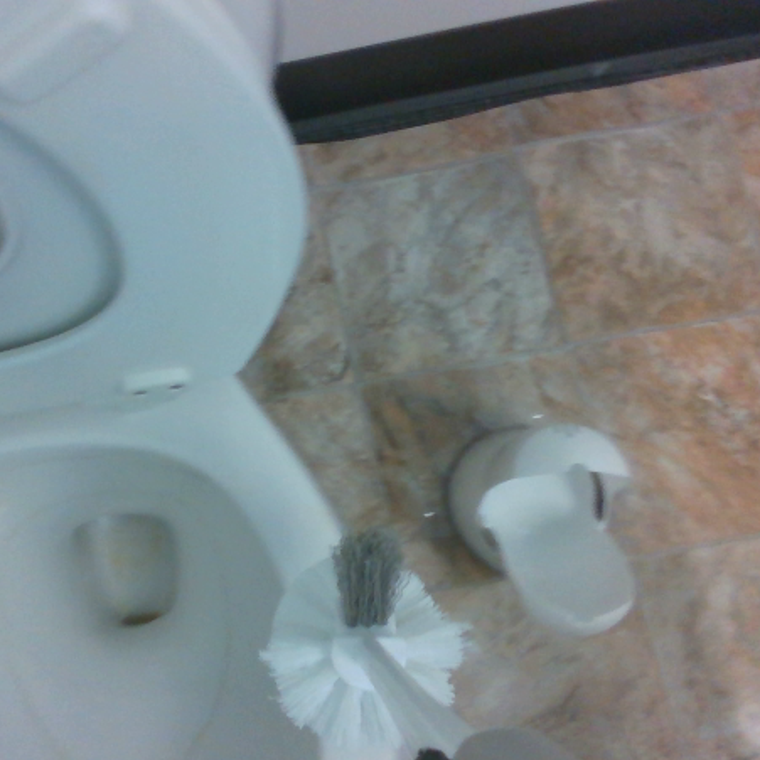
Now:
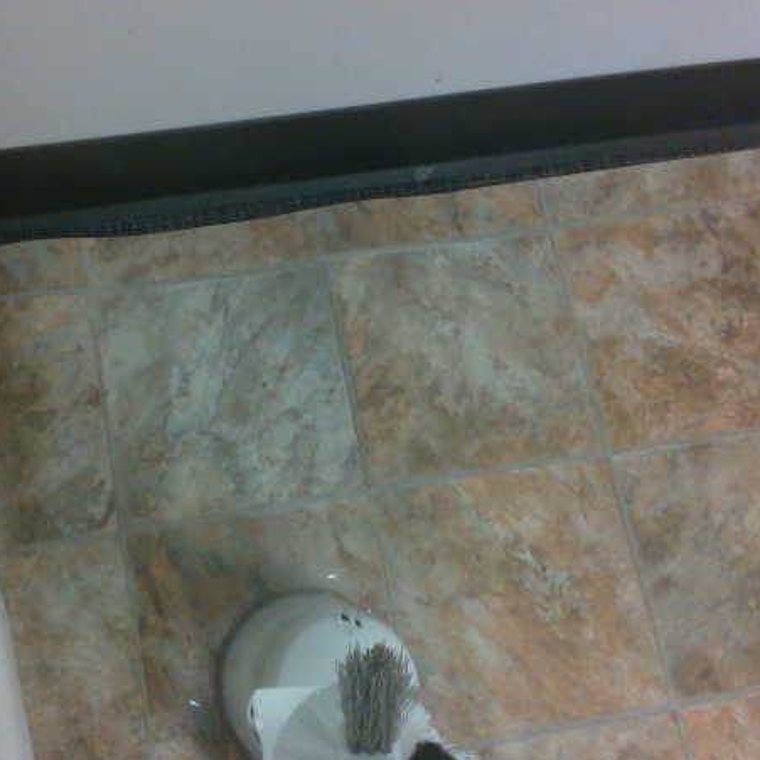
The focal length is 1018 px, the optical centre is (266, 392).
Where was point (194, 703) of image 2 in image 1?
[427, 515]
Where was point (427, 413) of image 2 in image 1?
[614, 278]
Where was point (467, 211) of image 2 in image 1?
[641, 100]
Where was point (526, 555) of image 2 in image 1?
[709, 396]
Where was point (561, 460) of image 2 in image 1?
[738, 315]
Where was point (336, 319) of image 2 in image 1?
[528, 201]
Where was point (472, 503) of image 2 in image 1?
[658, 352]
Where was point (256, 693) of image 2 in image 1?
[489, 492]
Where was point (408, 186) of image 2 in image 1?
[586, 81]
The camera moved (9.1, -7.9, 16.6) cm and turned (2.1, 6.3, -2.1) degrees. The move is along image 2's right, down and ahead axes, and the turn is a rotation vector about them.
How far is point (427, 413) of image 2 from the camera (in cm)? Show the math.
Match in image 1: (614, 278)
Lens distortion: small
Corrected for the turn = (614, 278) rotated by (-2.1, -6.3, 2.1) degrees = (495, 329)
Disparity in y = 329 - 413 = -84 px
Pixels from centre = 329 - 392 = -63 px
Depth = (focal length * move down - pixels from centre * move ahead) / disparity = (1018 * (-7.9) - (-63) * 16.6) / (-84) = (-8042.2 - (-1045.8)) / (-84) = -6996.4 / (-84) = 83.3 cm
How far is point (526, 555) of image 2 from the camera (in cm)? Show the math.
Match in image 1: (709, 396)
Lens distortion: small
Corrected for the turn = (709, 396) rotated by (-2.1, -6.3, 2.1) degrees = (581, 446)
Disparity in y = 446 - 555 = -109 px
Pixels from centre = 446 - 392 = 54 px
Depth = (focal length * move down - pixels from centre * move ahead) / disparity = (1018 * (-7.9) - 54 * 16.6) / (-109) = (-8042.2 - 896.4) / (-109) = -8938.6 / (-109) = 82.0 cm
